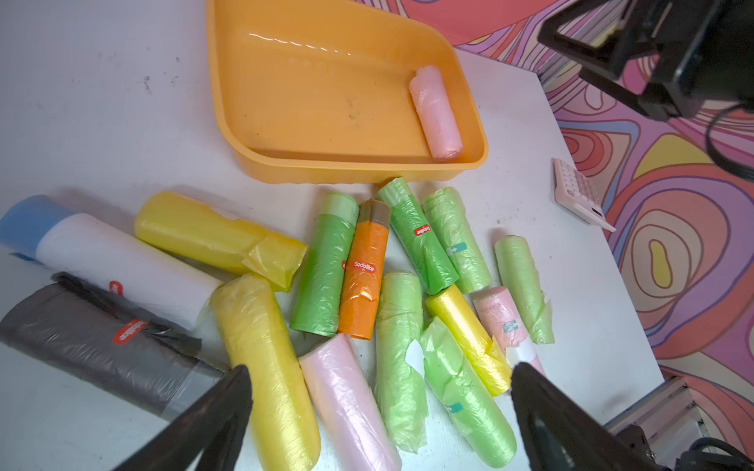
what's the side-to-side gap from the fingers to the loose rolls at (400, 317)
Measure in cm. -> 2.4 centimetres to the right.
How much more forward travel do the fingers need to be level with the loose rolls at (400, 317) (cm)? -> 14.8 centimetres.
